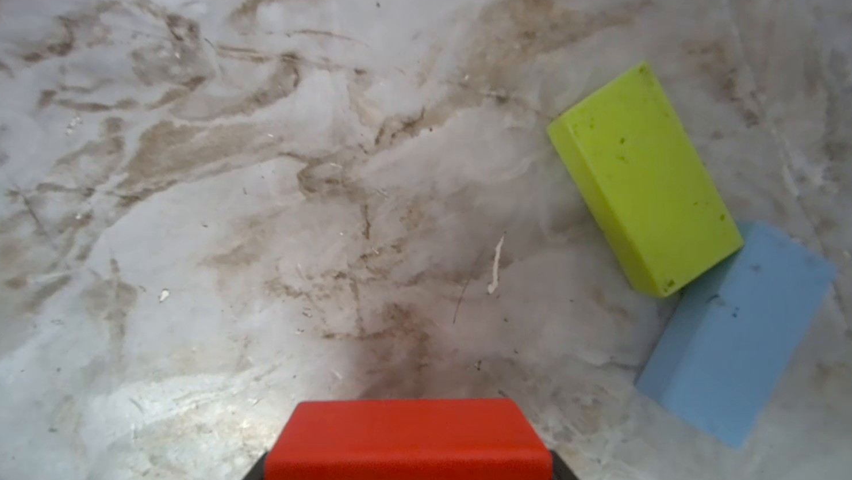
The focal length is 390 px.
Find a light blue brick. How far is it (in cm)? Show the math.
Position in the image: (735, 331)
Opposite edges: (685, 420), (786, 236)
Size in pixels = √((786 − 685)² + (420 − 236)²) = 210 px
Actual size ≈ 6.0 cm
Depth = focal length × actual size / size in pixels = 390 × 6.0 / 210 = 11.1 cm
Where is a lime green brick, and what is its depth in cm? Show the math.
Position in the image: (634, 166)
Opposite edges: (594, 92), (697, 276)
Size in pixels = √((697 − 594)² + (276 − 92)²) = 211 px
Actual size ≈ 6.0 cm
Depth = focal length × actual size / size in pixels = 390 × 6.0 / 211 = 11.1 cm
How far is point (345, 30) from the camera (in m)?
0.126
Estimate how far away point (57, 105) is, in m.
0.125
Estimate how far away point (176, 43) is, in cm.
12.5
